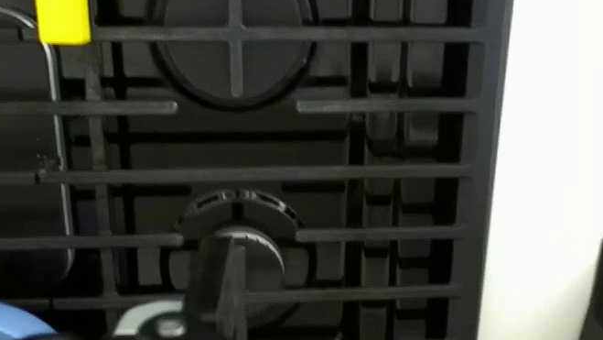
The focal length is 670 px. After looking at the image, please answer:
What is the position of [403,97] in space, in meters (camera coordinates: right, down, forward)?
(0.078, -0.055, 0.517)

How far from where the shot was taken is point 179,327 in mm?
114

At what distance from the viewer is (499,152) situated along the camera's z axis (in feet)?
1.85

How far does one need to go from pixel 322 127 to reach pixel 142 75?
14.4cm

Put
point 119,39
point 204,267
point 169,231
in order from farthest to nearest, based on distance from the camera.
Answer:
point 169,231 → point 119,39 → point 204,267

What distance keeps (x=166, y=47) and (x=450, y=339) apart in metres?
0.34

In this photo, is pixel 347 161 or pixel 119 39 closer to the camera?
pixel 119 39

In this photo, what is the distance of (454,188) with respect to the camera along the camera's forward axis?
54.0 cm

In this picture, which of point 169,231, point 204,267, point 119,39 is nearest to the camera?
point 204,267

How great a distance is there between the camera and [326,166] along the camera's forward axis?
0.53m

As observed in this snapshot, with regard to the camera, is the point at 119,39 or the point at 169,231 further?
the point at 169,231

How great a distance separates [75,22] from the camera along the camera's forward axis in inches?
17.29

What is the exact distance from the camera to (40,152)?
1.651 feet

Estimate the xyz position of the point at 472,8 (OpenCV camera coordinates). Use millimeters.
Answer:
(127, -120, 504)

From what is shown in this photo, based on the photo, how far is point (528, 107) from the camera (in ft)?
1.83

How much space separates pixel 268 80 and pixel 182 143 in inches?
3.31

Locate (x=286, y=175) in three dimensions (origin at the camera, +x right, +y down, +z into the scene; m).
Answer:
(-0.012, 0.004, 0.522)

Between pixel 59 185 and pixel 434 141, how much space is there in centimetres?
29.3

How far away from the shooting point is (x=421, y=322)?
585 millimetres

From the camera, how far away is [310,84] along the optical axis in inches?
20.77

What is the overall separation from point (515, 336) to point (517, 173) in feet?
0.52

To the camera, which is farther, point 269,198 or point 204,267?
point 269,198

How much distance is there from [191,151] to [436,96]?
0.648 ft
